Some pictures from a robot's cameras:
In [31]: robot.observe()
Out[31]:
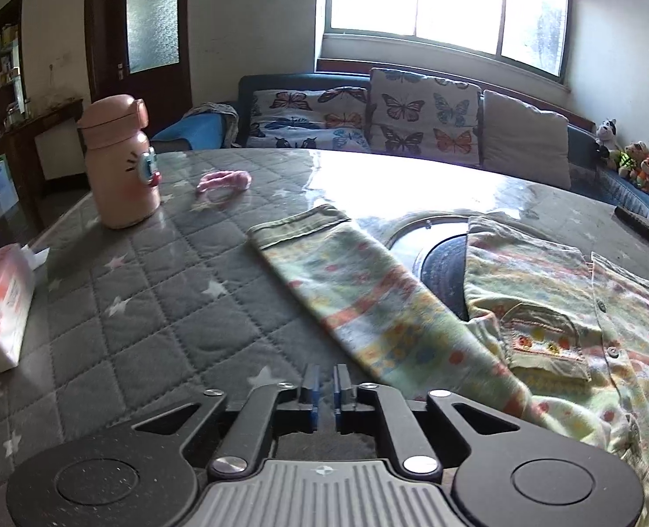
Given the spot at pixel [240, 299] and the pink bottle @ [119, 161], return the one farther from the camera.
The pink bottle @ [119, 161]
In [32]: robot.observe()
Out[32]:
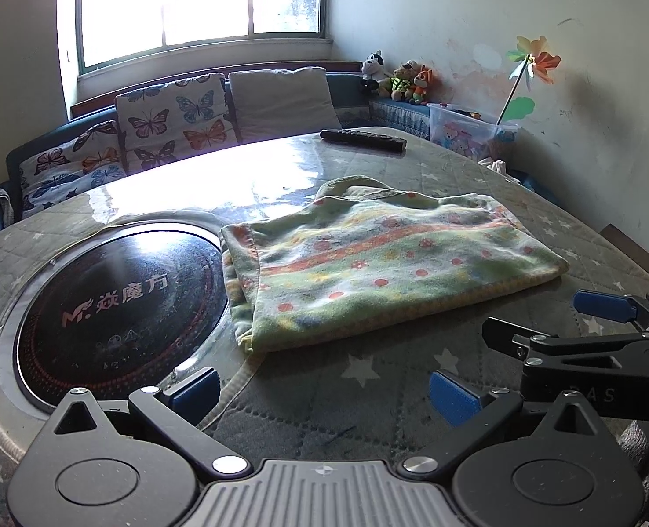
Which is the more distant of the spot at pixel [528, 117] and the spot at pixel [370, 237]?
The spot at pixel [528, 117]
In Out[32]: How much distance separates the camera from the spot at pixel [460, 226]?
Around 0.302 meters
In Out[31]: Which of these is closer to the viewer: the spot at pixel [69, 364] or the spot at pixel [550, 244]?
The spot at pixel [69, 364]
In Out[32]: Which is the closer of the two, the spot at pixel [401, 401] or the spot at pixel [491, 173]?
The spot at pixel [401, 401]
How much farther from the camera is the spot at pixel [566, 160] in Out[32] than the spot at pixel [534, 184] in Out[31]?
0.654 meters
